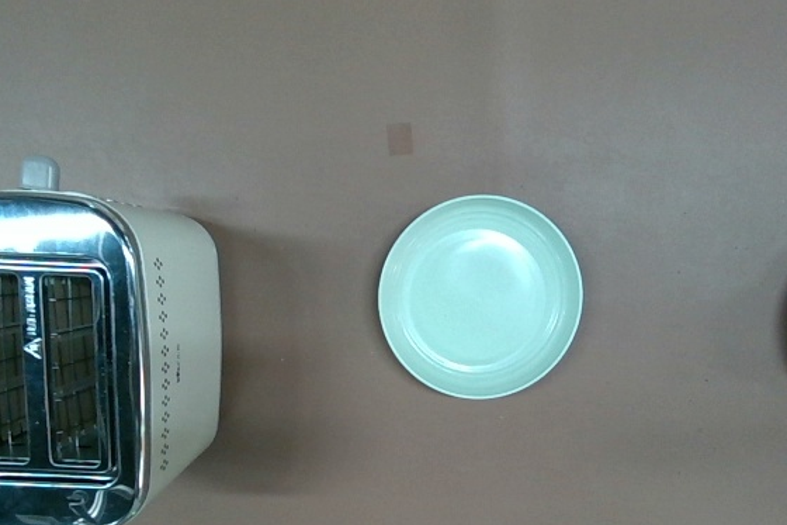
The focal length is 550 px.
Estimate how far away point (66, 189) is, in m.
0.540
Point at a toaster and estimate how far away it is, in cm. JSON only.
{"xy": [82, 335], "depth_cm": 40.5}
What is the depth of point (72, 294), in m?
0.391
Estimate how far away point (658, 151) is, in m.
0.533
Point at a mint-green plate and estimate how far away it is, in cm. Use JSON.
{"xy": [479, 293], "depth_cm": 54.6}
